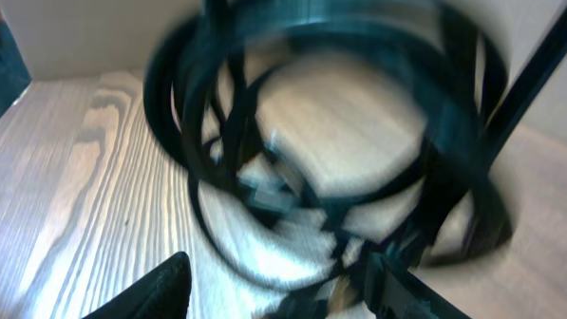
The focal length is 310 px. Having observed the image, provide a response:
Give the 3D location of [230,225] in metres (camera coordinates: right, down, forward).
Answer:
(-0.054, 0.068, 0.317)

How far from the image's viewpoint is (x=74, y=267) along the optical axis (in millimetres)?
279

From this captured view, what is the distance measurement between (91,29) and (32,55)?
0.136m

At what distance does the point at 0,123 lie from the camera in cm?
51.3

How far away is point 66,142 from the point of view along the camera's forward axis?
0.458 metres

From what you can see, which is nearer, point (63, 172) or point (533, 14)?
point (63, 172)

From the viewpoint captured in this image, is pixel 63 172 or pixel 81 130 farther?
pixel 81 130

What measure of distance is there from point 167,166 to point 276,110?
0.210 metres

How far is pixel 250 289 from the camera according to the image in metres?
0.259

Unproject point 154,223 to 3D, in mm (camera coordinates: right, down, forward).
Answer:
(-134, 67, 320)

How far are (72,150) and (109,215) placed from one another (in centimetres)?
17.6

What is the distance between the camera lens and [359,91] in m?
0.584

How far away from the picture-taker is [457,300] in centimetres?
24.6

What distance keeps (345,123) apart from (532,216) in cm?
25.9

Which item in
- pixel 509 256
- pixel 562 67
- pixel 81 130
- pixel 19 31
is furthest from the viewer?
pixel 19 31

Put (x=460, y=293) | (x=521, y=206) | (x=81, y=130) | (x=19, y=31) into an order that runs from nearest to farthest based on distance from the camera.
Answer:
(x=460, y=293) < (x=521, y=206) < (x=81, y=130) < (x=19, y=31)

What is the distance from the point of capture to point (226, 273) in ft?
0.886

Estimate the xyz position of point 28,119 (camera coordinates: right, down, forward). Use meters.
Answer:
(-0.443, -0.070, 0.527)

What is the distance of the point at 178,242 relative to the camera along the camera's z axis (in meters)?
0.300

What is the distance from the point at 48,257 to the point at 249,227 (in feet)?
0.622

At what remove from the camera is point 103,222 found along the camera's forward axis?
32.3 centimetres

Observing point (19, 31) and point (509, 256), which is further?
point (19, 31)

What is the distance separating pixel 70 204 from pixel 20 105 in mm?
373
